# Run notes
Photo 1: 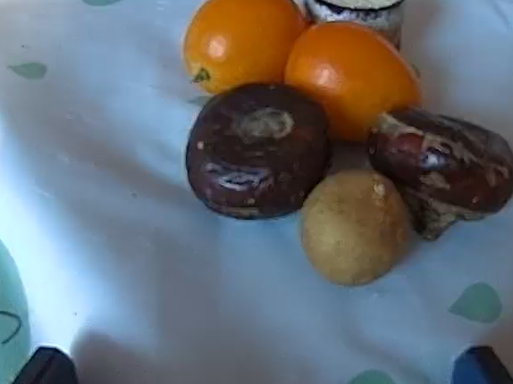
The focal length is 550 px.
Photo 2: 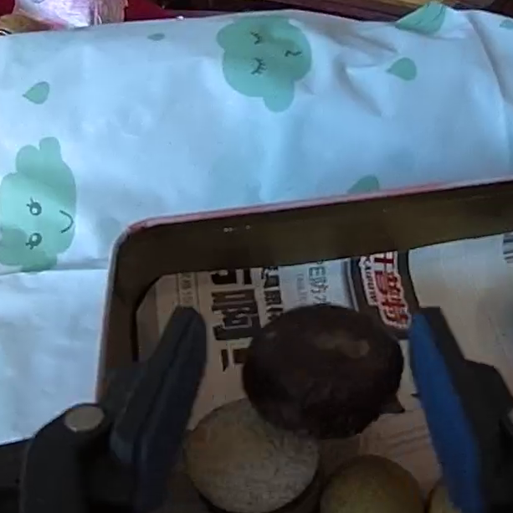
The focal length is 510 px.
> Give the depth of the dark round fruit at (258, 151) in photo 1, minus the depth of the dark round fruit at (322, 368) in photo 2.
2.4cm
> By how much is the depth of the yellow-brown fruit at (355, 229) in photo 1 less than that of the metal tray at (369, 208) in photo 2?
5.2cm
